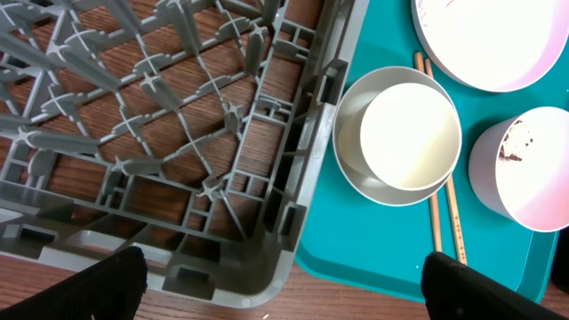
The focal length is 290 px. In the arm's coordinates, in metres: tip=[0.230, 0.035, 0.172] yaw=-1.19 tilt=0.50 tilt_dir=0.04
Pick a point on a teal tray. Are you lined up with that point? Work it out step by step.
Teal tray: at (366, 243)
Where the gripper would land: (250, 200)
Error right in the image ~ 0.118 m
Error up in the image ~ -0.045 m
Image right, in the arm's axes = (cos(yaw), sin(yaw)) = (cos(-1.19), sin(-1.19)) = (0.372, -0.928)
Image up, in the arm's axes = (-sin(yaw), cos(yaw)) = (0.928, 0.372)
Move = error right * image right + error up * image up = 0.118 * (0.372, -0.928) + (-0.045) * (0.928, 0.372) = (0.002, -0.126) m
New position = tip + move = (0.230, 0.035) + (0.002, -0.126) = (0.232, -0.091) m
Distance to move = sqrt(0.002**2 + (-0.126)**2) = 0.126 m
Lined up (within 0.02 m)? 0.126 >= 0.02, so no
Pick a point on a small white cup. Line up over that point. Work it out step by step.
Small white cup: at (400, 138)
Where the gripper would land: (250, 200)
Error right in the image ~ 0.101 m
Error up in the image ~ 0.052 m
Image right, in the arm's axes = (cos(yaw), sin(yaw)) = (cos(-1.19), sin(-1.19)) = (0.372, -0.928)
Image up, in the arm's axes = (-sin(yaw), cos(yaw)) = (0.928, 0.372)
Move = error right * image right + error up * image up = 0.101 * (0.372, -0.928) + 0.052 * (0.928, 0.372) = (0.086, -0.074) m
New position = tip + move = (0.230, 0.035) + (0.086, -0.074) = (0.316, -0.039) m
Distance to move = sqrt(0.086**2 + (-0.074)**2) = 0.113 m
Already lined up (within 0.02 m)? 0.113 >= 0.02, so no
